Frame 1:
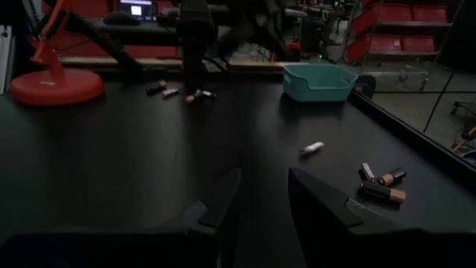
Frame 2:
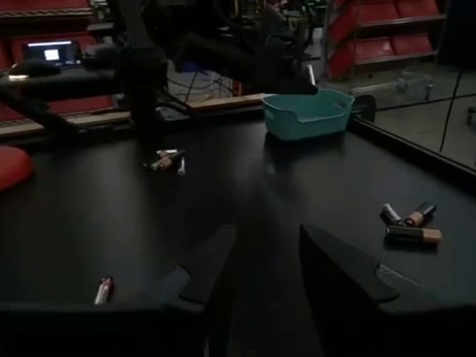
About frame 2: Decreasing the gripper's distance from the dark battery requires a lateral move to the right.
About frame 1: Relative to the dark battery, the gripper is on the left.
